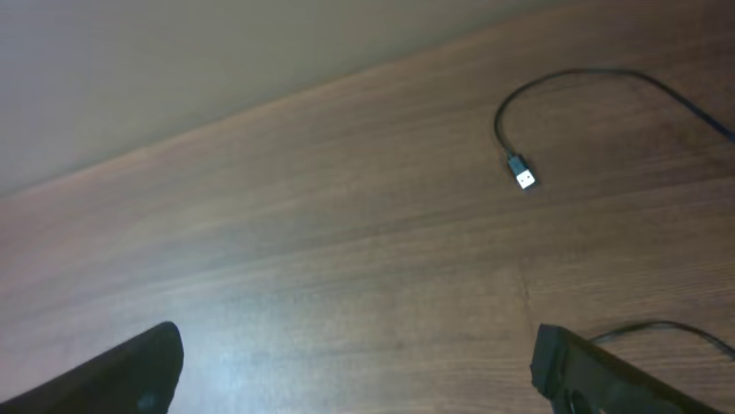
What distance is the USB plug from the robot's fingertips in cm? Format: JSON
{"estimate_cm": 27.3}
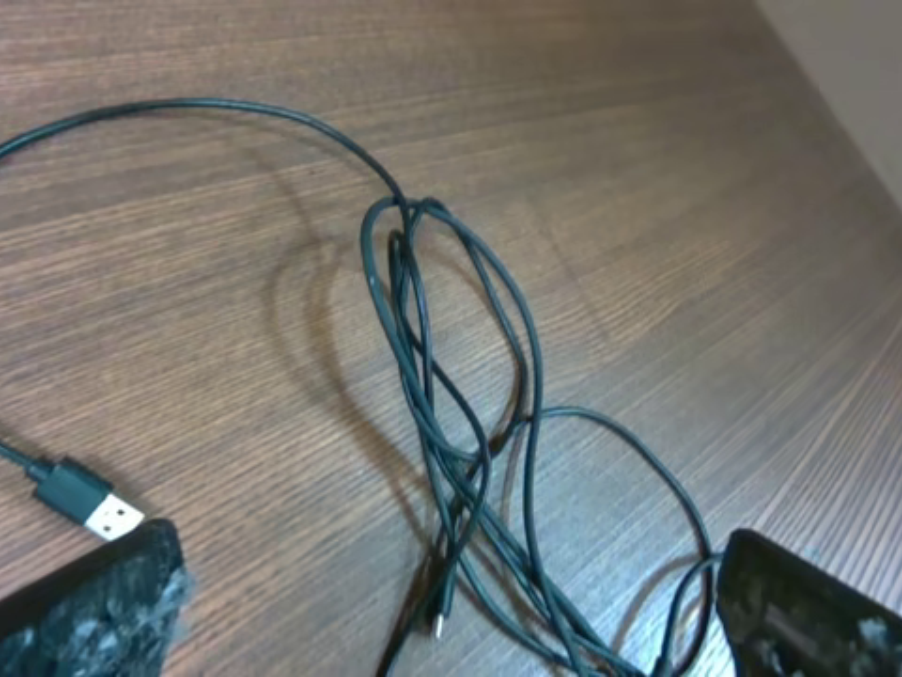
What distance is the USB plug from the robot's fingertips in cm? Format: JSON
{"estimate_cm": 14.4}
